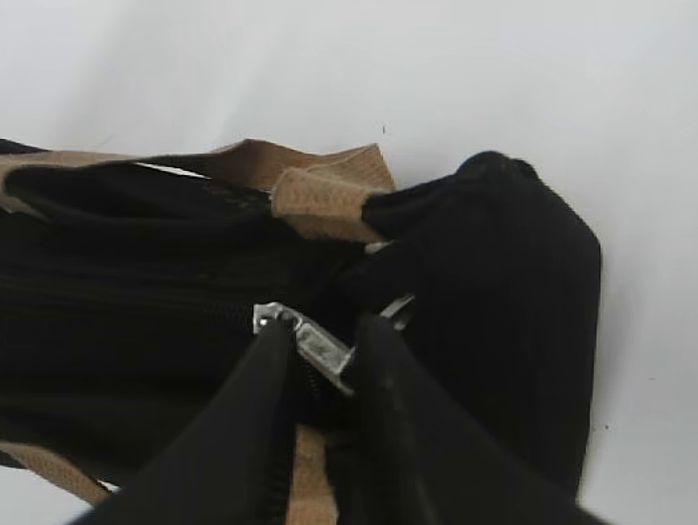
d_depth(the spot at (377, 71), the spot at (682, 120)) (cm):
7
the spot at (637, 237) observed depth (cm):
30
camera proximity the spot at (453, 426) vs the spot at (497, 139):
spot at (453, 426)
